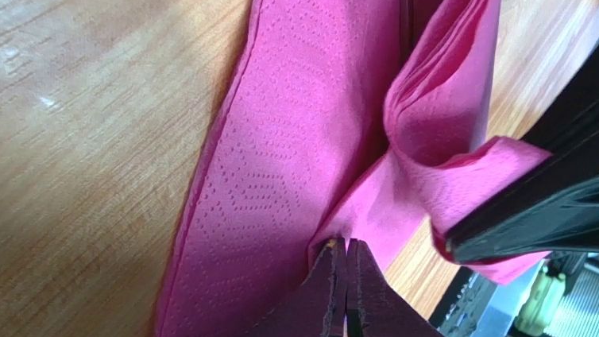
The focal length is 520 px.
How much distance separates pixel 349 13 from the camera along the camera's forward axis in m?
0.111

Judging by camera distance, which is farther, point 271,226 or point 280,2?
point 271,226

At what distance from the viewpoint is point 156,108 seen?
0.082 metres

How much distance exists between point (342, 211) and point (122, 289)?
63 millimetres

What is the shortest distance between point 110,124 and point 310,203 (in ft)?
0.198

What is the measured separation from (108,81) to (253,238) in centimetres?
5.1

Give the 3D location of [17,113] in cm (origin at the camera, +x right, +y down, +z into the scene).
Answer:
(-3.4, -0.7, 6.5)

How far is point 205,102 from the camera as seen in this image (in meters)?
0.090

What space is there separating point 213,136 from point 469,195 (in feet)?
0.241

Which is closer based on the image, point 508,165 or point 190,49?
point 190,49

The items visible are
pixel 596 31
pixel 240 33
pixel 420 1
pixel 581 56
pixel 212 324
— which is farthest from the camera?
pixel 596 31

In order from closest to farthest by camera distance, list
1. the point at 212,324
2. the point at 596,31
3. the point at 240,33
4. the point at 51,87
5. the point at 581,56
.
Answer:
the point at 51,87 < the point at 240,33 < the point at 212,324 < the point at 581,56 < the point at 596,31

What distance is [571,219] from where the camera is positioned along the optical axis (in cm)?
13.3

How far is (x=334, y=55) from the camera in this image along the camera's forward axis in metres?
0.112

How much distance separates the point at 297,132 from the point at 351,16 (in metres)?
0.028

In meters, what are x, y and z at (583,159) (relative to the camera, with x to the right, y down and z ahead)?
(0.068, -0.002, 0.117)

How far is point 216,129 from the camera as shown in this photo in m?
0.094

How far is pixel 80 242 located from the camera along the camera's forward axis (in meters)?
0.080

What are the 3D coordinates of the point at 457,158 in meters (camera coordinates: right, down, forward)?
(0.039, -0.002, 0.125)

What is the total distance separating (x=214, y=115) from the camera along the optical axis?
0.092 m

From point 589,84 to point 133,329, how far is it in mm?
115

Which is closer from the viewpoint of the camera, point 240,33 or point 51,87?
point 51,87

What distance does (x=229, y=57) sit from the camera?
9.0cm
